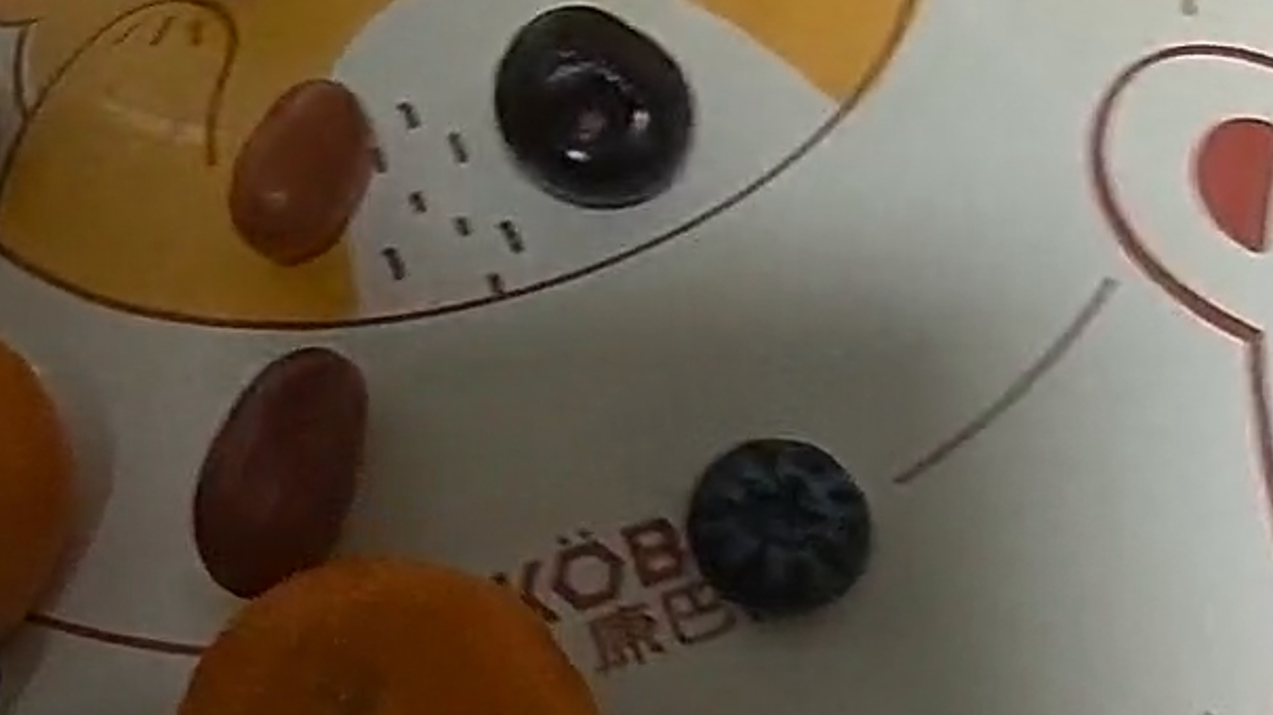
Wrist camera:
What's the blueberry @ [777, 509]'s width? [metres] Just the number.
0.021
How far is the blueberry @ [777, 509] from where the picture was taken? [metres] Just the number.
0.148
